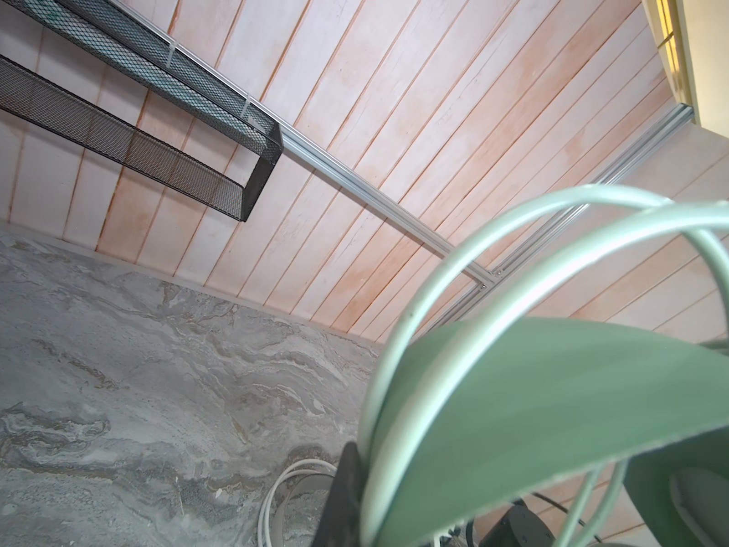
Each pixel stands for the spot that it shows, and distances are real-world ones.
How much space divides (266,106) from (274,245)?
28.4cm

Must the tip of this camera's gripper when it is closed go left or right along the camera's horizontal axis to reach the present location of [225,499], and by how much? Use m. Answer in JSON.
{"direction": "left", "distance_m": 0.205}

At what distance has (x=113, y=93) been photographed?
0.48 metres

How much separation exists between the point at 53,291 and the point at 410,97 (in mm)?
687

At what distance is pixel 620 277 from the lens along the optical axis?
73.1 cm

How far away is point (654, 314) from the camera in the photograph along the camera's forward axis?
0.66m

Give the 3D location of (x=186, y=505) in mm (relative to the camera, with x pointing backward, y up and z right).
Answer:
(-415, -298, -244)

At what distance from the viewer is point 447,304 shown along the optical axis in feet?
3.33

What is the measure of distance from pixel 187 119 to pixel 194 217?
0.576 ft

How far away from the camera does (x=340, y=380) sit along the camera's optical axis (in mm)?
770

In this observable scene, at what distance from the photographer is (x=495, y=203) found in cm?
80.4

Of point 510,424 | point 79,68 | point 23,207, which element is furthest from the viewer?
point 23,207

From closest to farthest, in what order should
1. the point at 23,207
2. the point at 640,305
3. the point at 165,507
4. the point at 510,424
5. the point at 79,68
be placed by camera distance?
the point at 510,424
the point at 165,507
the point at 79,68
the point at 23,207
the point at 640,305

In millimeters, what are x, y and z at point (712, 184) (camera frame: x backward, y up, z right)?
(-663, 181, 756)

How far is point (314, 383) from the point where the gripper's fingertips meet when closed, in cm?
65.4

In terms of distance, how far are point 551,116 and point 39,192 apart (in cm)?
100.7

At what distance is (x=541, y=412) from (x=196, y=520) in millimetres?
524

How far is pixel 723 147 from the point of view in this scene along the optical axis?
670mm

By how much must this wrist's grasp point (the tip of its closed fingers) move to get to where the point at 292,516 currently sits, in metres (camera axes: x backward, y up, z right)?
(-0.398, -0.317, -0.116)

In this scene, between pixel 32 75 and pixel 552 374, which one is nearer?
pixel 552 374

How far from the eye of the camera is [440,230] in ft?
2.68

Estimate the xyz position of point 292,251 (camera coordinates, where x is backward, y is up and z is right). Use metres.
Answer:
(-0.736, 0.048, -0.172)

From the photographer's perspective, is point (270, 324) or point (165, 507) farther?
point (270, 324)

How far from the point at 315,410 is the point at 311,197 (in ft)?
1.42

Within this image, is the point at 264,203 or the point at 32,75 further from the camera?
the point at 264,203

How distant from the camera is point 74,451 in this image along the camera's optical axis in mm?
382

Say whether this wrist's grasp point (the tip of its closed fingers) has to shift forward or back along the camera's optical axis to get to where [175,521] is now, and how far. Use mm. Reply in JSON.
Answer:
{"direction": "forward", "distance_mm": 306}
